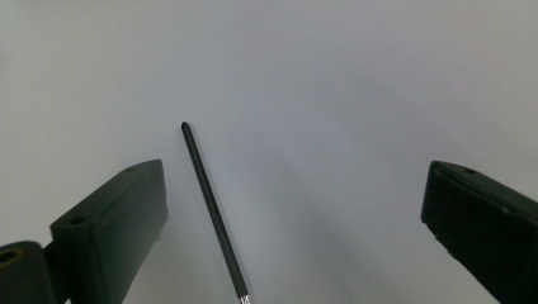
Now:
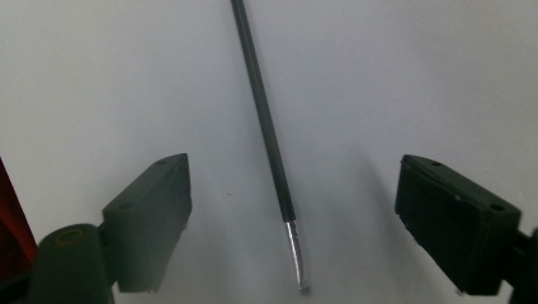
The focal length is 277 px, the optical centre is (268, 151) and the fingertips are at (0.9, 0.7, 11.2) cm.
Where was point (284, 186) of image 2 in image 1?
[232, 259]
